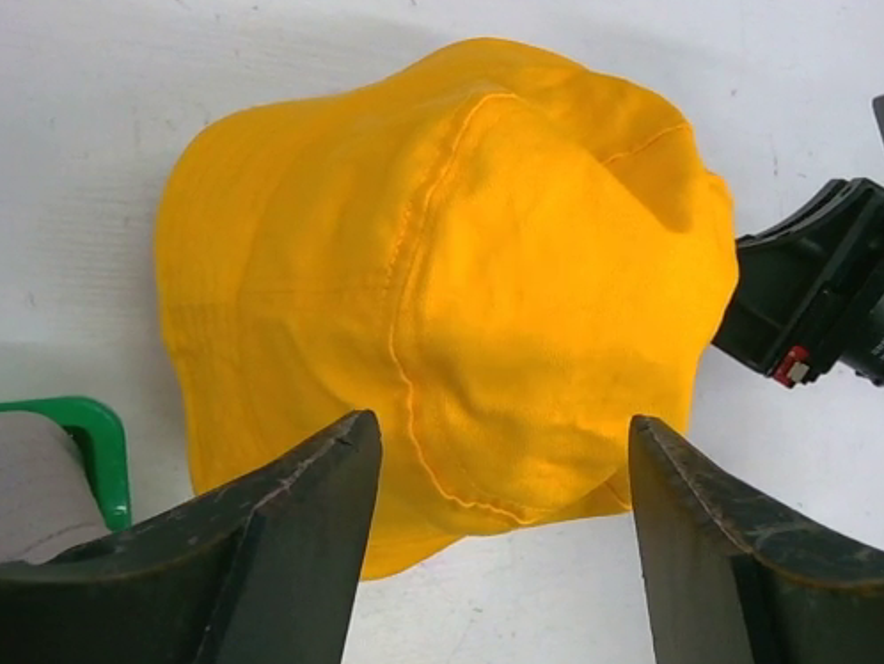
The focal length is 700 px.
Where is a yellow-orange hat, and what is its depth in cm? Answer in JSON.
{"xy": [474, 247], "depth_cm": 18.0}
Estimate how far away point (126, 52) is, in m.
0.338
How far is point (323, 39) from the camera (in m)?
0.384
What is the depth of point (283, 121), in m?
0.265
